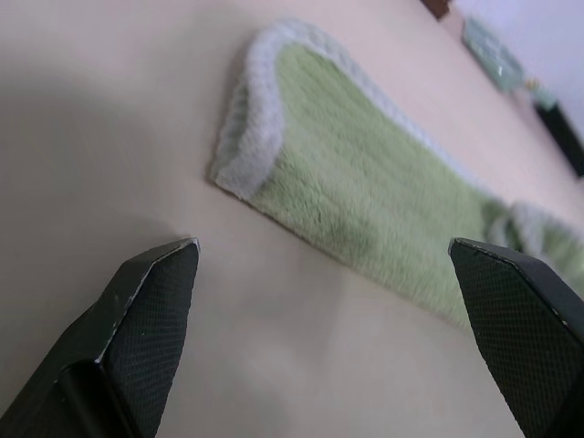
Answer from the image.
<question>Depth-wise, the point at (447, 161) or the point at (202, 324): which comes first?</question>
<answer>The point at (202, 324).</answer>
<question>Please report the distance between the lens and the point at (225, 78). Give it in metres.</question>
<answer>About 0.134 metres.</answer>
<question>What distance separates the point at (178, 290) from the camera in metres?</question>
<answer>About 0.081 metres.</answer>
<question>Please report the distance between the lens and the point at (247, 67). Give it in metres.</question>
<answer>About 0.134 metres.</answer>
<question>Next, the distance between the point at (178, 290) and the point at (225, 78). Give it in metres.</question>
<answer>About 0.087 metres.</answer>
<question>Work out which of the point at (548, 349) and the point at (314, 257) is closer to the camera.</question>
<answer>The point at (548, 349).</answer>
